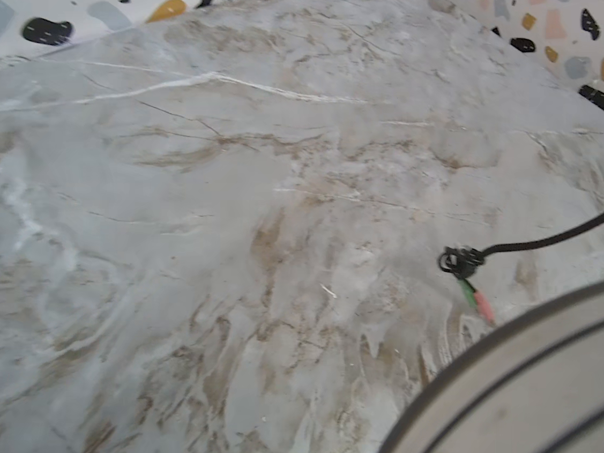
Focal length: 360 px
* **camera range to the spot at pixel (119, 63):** 47.4 cm
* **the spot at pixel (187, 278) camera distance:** 32.4 cm
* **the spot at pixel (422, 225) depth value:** 35.8 cm
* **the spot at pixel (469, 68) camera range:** 51.2 cm
